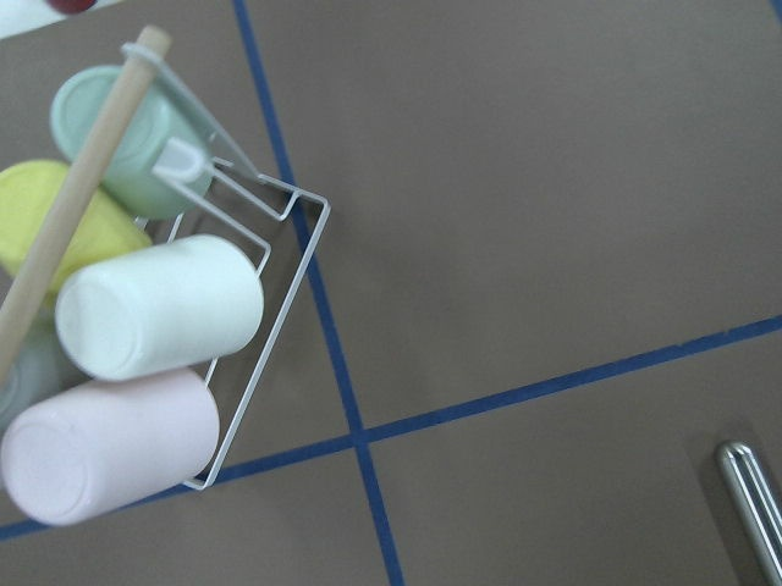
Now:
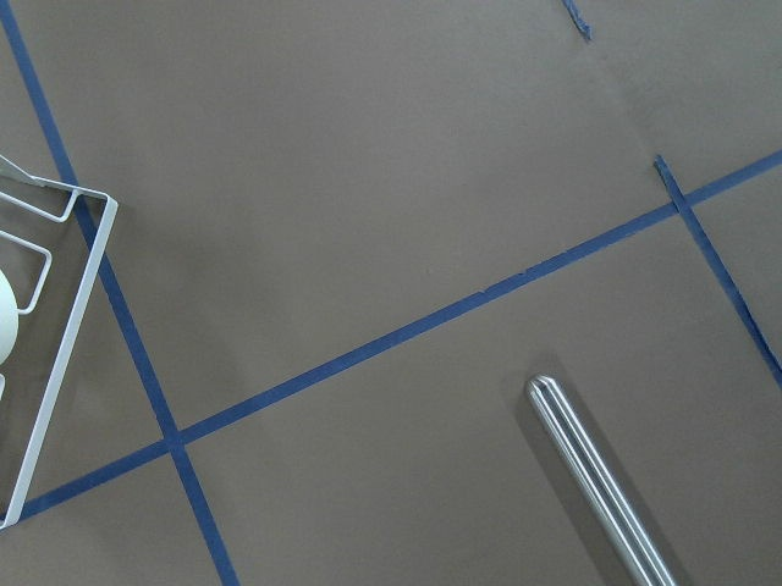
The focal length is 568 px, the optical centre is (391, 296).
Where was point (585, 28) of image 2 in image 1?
out of view
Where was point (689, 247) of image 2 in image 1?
out of view
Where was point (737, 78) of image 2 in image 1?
out of view
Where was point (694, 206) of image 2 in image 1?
out of view
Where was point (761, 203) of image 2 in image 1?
out of view
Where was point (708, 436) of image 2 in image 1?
out of view
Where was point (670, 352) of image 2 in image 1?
out of view
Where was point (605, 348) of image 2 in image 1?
out of view
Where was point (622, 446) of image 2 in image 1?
out of view
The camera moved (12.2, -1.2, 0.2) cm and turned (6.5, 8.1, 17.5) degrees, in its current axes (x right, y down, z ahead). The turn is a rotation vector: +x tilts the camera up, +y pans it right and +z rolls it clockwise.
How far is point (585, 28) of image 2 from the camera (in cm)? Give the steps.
Same point in image 1: out of view, so can't triangulate
Depth by eye ≈ 45.0 cm
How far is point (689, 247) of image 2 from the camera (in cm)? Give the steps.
Same point in image 1: out of view, so can't triangulate
Depth by eye ≈ 42.0 cm
